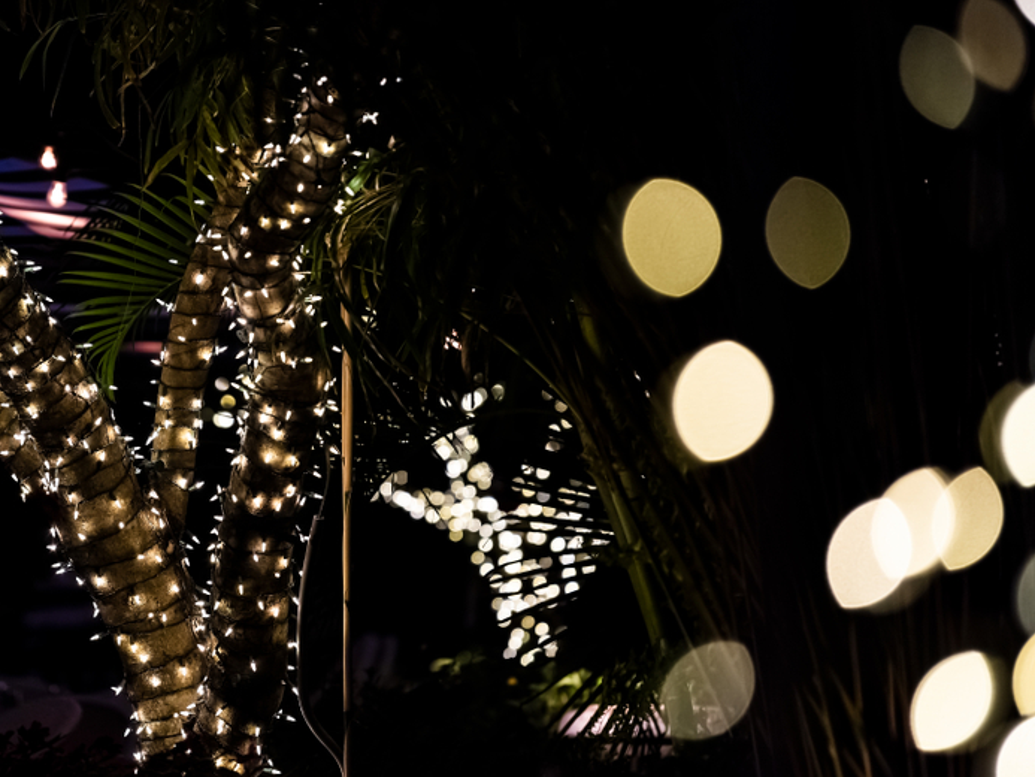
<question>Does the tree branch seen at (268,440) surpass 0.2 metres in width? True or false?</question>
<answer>false</answer>
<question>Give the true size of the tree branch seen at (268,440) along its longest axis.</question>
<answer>approx. 1.65 metres</answer>
